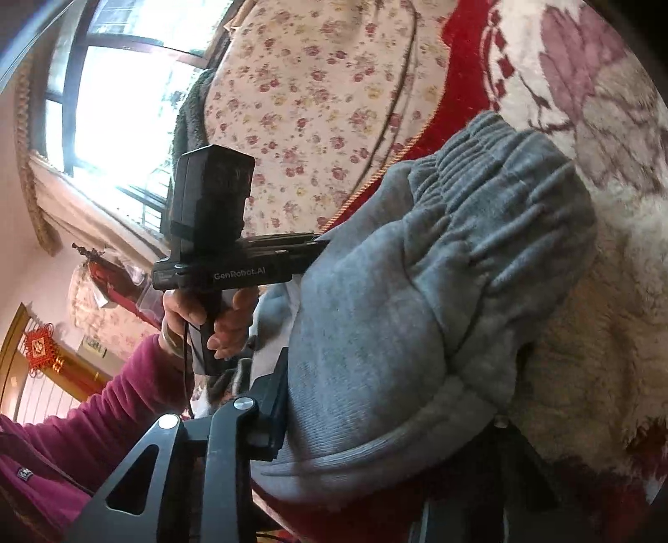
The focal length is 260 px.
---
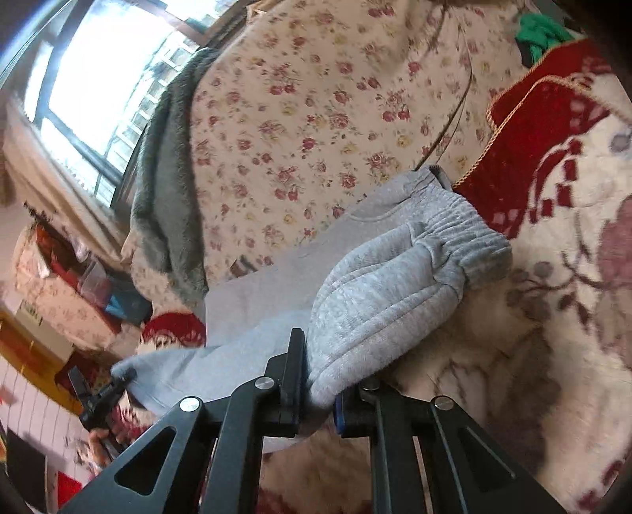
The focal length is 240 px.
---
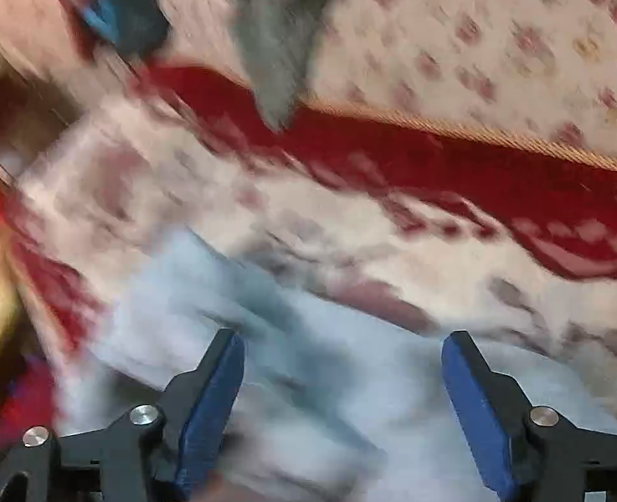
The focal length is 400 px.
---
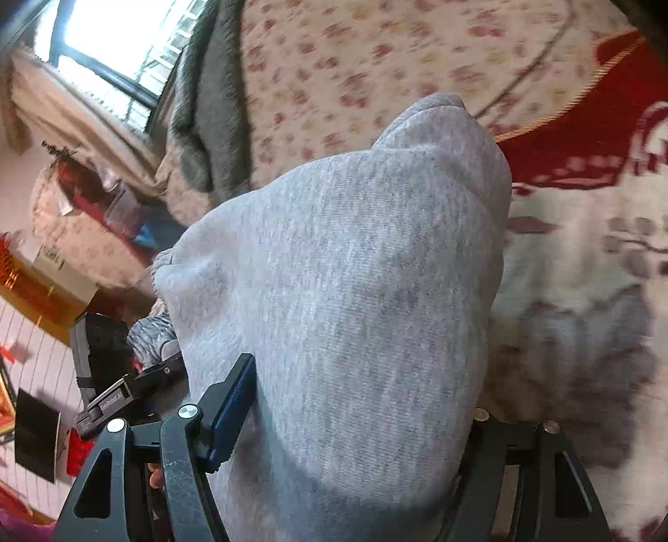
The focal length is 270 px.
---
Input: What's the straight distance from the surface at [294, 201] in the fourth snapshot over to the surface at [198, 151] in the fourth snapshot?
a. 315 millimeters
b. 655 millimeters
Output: b
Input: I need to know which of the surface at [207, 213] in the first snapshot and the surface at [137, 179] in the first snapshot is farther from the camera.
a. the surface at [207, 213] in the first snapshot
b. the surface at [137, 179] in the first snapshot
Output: b
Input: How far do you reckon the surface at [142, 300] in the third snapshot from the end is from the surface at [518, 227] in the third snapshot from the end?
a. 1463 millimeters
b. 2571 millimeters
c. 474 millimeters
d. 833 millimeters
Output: a
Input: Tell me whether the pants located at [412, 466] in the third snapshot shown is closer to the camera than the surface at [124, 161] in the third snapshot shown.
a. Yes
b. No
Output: a
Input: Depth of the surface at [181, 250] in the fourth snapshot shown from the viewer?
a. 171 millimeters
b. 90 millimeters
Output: a
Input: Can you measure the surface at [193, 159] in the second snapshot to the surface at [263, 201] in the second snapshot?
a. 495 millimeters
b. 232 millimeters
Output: b
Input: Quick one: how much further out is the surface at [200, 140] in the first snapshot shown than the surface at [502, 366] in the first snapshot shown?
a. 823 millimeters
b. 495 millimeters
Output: b
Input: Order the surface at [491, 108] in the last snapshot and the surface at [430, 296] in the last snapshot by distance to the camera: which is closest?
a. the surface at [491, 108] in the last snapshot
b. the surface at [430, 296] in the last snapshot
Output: b
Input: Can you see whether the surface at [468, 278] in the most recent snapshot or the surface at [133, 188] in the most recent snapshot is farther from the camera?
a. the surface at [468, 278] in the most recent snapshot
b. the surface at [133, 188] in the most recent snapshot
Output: b
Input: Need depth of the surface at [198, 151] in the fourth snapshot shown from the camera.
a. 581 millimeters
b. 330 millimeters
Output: a
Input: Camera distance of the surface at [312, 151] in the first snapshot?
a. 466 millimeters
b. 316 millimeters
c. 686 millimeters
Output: a
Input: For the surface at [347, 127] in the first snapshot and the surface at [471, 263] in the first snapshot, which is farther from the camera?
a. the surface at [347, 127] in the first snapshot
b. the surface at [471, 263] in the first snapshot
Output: a
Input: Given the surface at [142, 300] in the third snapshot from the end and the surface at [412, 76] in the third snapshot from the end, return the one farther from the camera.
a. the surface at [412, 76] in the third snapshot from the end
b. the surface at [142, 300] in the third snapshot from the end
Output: b
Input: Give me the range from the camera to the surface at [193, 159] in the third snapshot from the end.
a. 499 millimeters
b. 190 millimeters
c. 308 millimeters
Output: a
